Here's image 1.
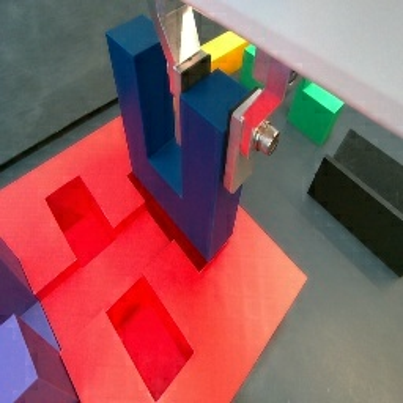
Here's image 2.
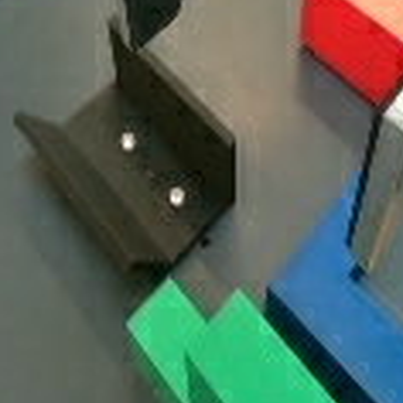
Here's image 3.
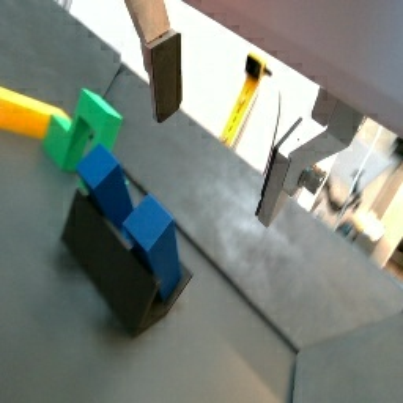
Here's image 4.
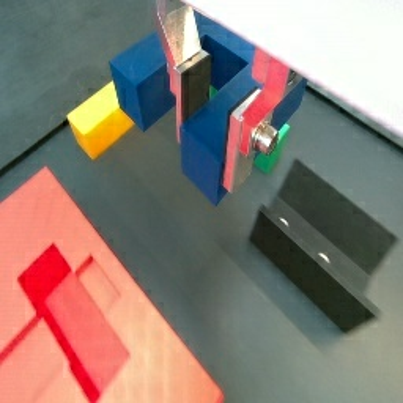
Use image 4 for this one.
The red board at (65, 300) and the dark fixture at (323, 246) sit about 27.6cm from each other.
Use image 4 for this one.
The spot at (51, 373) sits 18.2cm from the camera.
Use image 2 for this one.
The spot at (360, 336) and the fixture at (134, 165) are 17.2cm apart.
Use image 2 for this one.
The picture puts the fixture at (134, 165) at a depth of 36.7cm.
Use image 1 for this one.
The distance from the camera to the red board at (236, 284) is 19.6cm.
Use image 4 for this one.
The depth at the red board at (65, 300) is 24.0cm.
